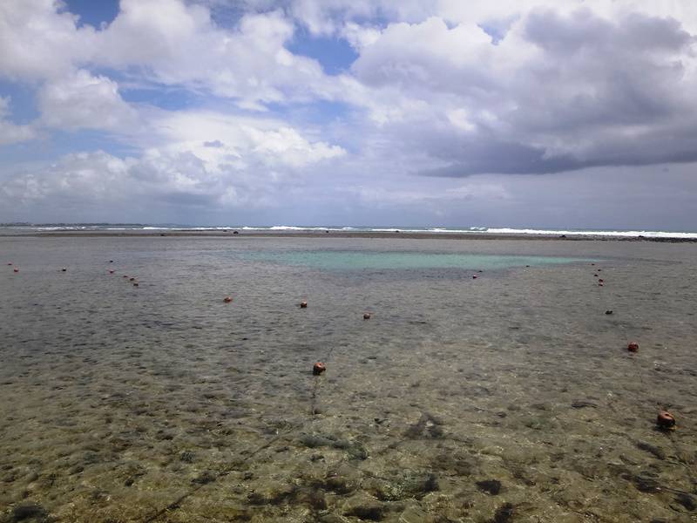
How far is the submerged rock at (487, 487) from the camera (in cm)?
585.9
